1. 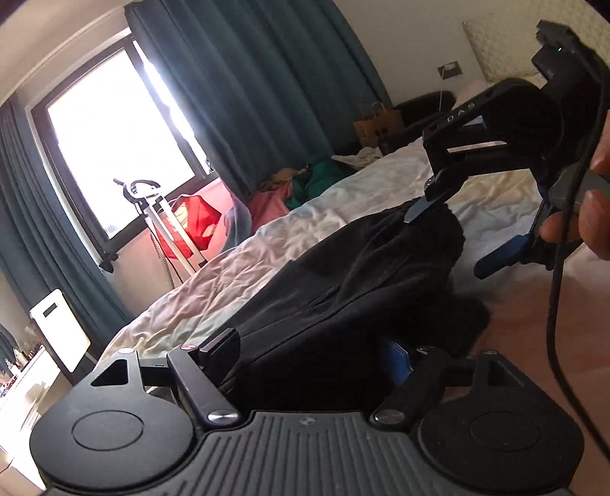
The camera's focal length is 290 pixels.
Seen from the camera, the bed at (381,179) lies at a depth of 0.70 m.
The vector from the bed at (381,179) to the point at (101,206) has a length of 1.82 m.
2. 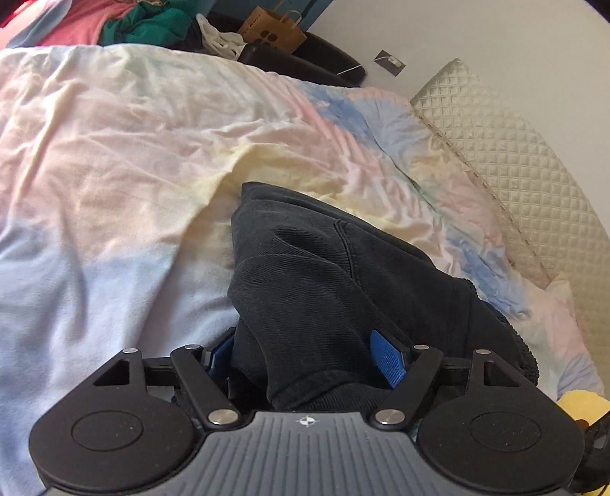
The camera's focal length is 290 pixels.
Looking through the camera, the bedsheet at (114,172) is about 0.20 m away.
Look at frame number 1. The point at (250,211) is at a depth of 1.46 m.
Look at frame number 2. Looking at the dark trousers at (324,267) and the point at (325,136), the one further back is the point at (325,136).
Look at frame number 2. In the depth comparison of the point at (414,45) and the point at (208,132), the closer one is the point at (208,132).
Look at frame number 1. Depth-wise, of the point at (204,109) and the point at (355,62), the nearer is the point at (204,109).
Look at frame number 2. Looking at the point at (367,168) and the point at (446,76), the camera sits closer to the point at (367,168).
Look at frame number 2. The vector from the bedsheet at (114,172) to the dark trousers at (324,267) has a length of 0.21 m.
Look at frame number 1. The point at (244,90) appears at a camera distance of 1.52 m.
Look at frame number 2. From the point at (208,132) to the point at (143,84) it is 0.13 m.
